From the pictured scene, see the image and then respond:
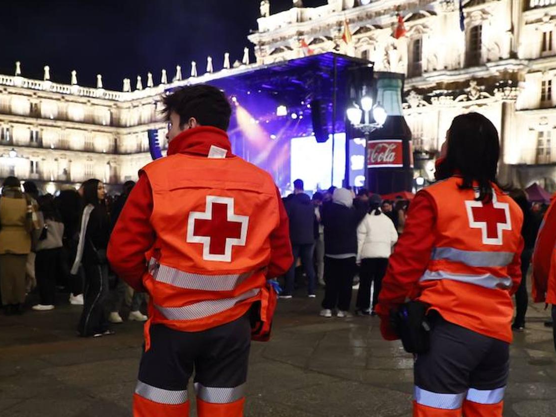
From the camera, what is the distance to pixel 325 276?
816 centimetres

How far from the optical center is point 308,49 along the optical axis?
37489 mm

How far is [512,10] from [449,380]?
31.9 meters

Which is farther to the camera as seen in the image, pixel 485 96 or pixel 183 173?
pixel 485 96

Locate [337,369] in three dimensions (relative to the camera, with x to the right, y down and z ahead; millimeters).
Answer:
(490, 1332, 5208)

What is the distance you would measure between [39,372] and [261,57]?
38.8 metres

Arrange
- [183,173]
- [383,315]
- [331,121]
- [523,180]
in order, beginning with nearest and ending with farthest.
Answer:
[183,173], [383,315], [331,121], [523,180]

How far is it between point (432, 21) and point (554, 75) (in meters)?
7.24

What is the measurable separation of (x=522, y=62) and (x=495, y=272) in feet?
101

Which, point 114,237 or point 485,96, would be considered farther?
point 485,96

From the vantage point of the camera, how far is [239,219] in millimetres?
2352

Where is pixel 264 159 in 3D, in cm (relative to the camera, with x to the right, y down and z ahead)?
(-55, -206, 2643)

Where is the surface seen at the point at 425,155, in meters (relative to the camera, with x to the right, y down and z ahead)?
(7.32, -2.65, 31.26)

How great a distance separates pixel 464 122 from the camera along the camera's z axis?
2625 mm

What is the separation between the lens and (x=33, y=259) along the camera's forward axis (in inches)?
335

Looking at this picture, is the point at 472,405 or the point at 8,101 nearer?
the point at 472,405

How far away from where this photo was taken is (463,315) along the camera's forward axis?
250 cm

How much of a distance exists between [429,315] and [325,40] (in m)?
37.5

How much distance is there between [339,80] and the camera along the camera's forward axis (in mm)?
19990

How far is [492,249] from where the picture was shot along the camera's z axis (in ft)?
8.49

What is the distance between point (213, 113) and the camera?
2.47m

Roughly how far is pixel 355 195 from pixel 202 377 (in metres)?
9.01

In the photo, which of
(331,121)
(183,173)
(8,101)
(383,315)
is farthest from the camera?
(8,101)
